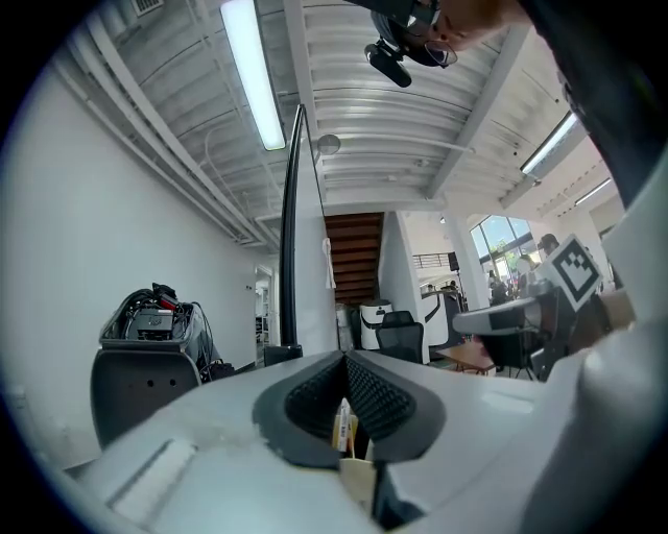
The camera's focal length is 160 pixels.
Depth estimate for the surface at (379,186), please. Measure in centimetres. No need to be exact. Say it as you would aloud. two hundred six centimetres
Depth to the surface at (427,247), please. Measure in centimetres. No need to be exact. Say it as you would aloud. three hundred two centimetres
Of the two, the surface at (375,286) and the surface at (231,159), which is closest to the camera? the surface at (231,159)
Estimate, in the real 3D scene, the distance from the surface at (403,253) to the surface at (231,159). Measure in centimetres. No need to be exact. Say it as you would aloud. two hundred fifty-six centimetres
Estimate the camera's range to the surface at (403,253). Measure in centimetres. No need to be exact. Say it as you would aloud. two hundred sixteen centimetres
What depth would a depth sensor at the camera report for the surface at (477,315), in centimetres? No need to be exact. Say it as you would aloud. fourteen centimetres
